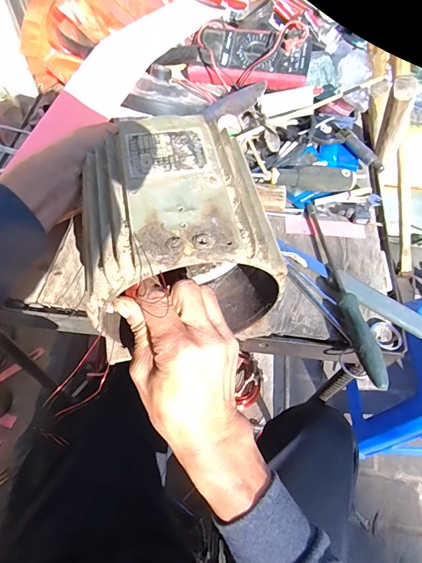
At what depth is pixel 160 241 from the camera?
0.817 feet

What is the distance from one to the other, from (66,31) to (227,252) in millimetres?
535

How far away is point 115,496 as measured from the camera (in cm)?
46.9

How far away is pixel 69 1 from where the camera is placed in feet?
1.758

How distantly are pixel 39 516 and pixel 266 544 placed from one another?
0.356m

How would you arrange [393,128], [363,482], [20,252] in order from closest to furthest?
[20,252]
[393,128]
[363,482]

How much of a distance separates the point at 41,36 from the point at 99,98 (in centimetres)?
17.6

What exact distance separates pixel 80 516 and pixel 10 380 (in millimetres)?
429

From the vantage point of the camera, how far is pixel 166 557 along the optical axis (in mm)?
474

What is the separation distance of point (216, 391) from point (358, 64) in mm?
561

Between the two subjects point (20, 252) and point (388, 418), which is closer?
point (20, 252)

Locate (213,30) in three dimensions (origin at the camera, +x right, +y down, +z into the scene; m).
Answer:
(0.004, -0.387, 0.563)

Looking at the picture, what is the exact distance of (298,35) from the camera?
0.554 metres

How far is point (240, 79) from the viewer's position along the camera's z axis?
54.9cm

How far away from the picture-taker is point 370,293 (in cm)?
41.6

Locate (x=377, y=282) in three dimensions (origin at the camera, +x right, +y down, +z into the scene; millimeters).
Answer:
(200, 2, 437)

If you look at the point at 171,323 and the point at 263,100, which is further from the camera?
the point at 263,100

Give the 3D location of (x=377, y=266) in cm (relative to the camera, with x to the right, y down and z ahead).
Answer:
(20.4, -1.8, 44.8)

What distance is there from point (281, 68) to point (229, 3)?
2.008m

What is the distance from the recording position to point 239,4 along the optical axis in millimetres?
2097

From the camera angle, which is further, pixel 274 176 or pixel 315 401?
pixel 315 401

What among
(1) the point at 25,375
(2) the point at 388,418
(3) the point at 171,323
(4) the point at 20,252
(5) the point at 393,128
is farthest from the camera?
(2) the point at 388,418

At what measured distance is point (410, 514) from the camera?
102.4 cm
